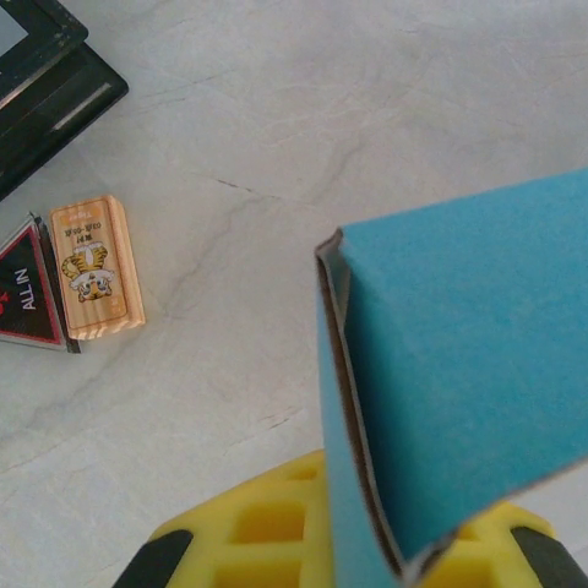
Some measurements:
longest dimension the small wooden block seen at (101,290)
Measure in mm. 60
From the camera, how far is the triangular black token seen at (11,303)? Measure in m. 0.213
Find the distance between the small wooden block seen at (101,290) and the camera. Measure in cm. 20.8
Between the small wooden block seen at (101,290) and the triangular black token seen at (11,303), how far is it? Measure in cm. 4.4
